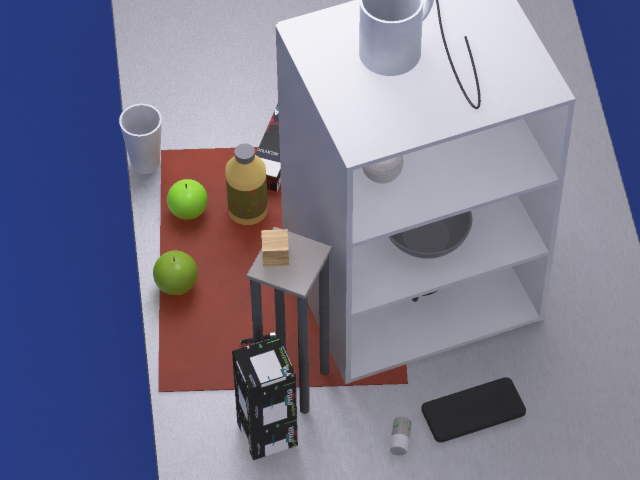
How far into the scene is the cup at (142, 136), counting from the camera? -> 3.22 meters
distance from the phone at (473, 409) to the bottle at (246, 186)? -> 0.48 meters
How far does the camera sit from the box at (265, 397)? -> 2.88 meters
For this image, is the camera closer to the bottle at (246, 186) or not, when compared with the surface at (9, 382)? -> yes
Depth of the phone at (473, 409) from the viewer? -> 3.03 meters
From where this photo was taken, how far away is the surface at (529, 261)? -> 3.09 meters
Compute the depth of the surface at (271, 178) in camera coordinates. -> 3.26 meters
Estimate the distance between the camera and the surface at (180, 442). -> 3.01 meters
